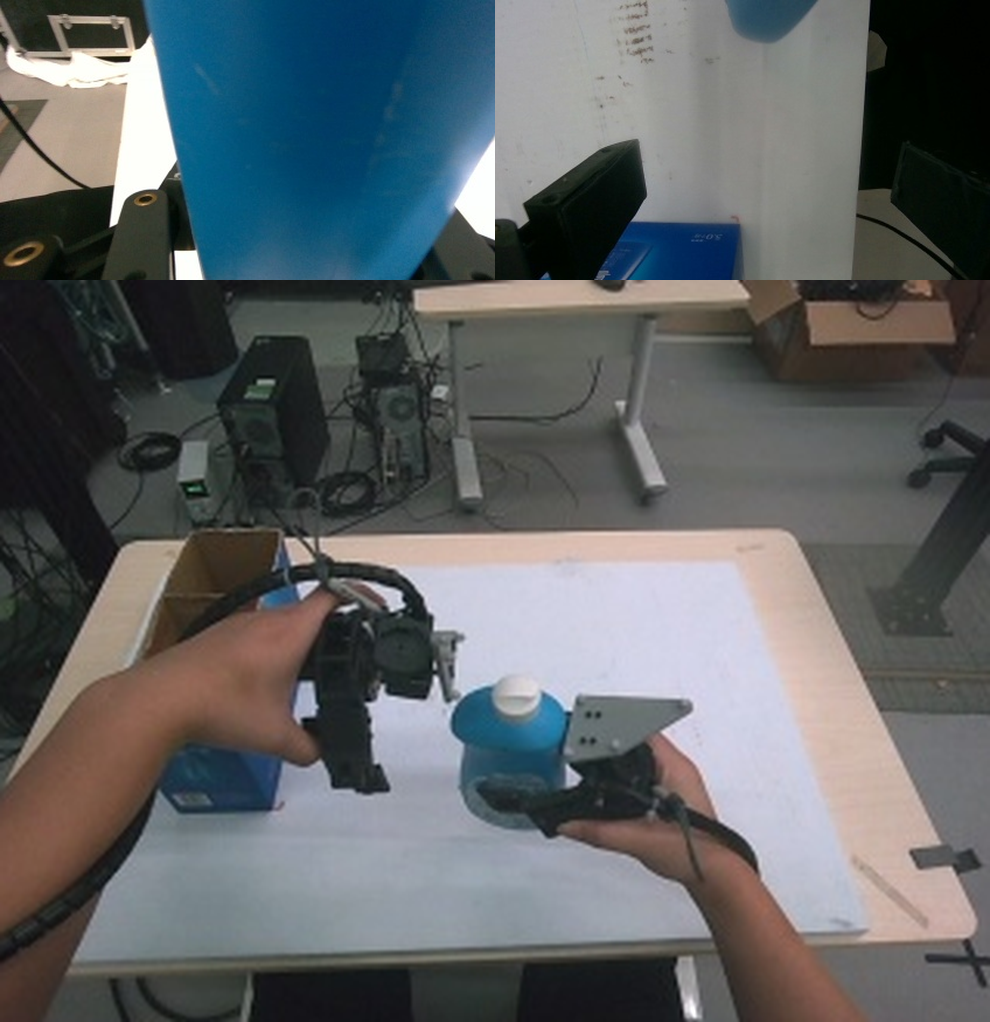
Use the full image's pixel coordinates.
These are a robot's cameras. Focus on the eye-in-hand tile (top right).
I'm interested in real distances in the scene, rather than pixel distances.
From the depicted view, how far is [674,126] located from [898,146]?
333mm

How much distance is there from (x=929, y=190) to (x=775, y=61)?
0.215m

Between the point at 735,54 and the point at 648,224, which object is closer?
the point at 735,54

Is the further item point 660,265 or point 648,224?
point 648,224

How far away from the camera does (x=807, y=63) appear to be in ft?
0.866

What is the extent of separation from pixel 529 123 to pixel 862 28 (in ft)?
1.282

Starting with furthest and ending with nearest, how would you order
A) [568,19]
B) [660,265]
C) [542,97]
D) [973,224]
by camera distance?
[542,97], [568,19], [660,265], [973,224]

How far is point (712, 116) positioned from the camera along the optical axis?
0.284m

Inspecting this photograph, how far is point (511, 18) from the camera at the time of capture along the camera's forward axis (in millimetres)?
273

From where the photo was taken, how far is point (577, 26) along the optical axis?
0.270 m

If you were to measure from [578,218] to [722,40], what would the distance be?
0.239m

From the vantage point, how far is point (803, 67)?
265 millimetres

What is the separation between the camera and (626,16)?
0.265 meters

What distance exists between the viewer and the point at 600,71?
0.281 m

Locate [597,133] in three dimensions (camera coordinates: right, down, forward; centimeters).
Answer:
(-17.1, -0.8, 29.9)

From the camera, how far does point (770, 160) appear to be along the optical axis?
292mm

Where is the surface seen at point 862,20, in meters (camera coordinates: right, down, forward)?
(0.119, -0.119, 0.250)

